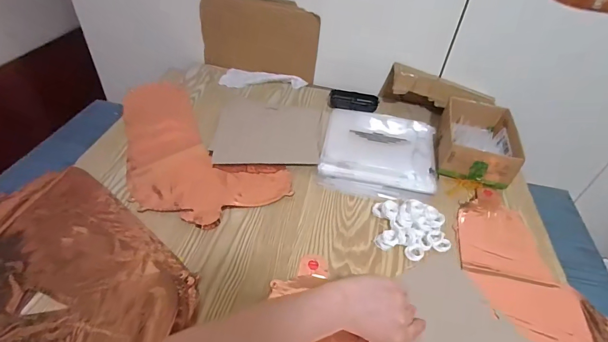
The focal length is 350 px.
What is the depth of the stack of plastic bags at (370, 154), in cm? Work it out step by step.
Opposite edges: (319, 159), (434, 159)
True size ≈ 22.3 cm
Apparent size = 434 - 319 = 115 px
Distance = focal length · true size / apparent size = 350 · 22.3 / 115 = 67.9 cm
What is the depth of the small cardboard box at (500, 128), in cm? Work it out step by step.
Opposite edges: (481, 103), (482, 184)
True size ≈ 15.8 cm
Apparent size = √((482 - 481)² + (184 - 103)²) = 81 px
Distance = focal length · true size / apparent size = 350 · 15.8 / 81 = 68.3 cm
